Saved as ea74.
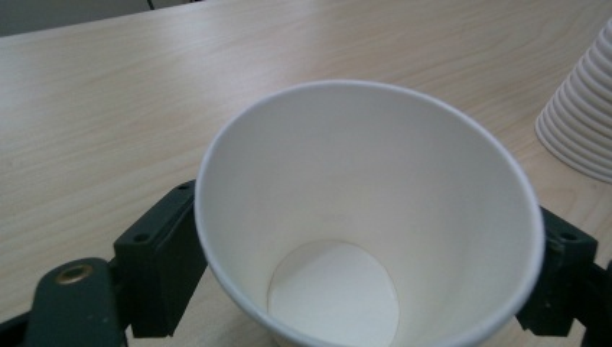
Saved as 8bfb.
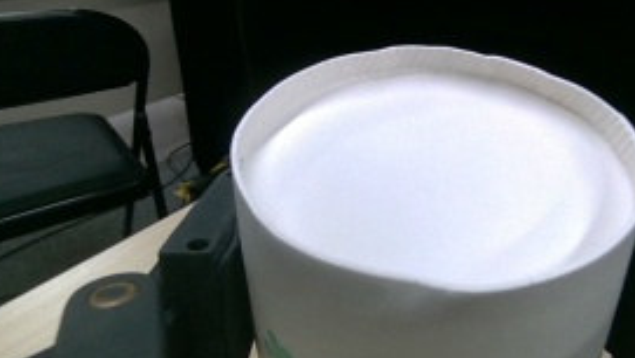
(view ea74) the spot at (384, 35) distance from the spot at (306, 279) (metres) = 0.261
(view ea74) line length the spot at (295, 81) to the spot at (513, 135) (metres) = 0.156
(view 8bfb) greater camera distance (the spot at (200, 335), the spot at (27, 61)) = spot at (27, 61)
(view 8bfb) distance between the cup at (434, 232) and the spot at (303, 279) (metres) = 0.018
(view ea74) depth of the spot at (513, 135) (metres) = 0.206
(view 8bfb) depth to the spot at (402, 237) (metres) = 0.067
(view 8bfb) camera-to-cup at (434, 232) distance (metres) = 0.067
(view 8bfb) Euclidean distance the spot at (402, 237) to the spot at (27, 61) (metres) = 0.952
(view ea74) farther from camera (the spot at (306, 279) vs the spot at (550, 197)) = spot at (550, 197)
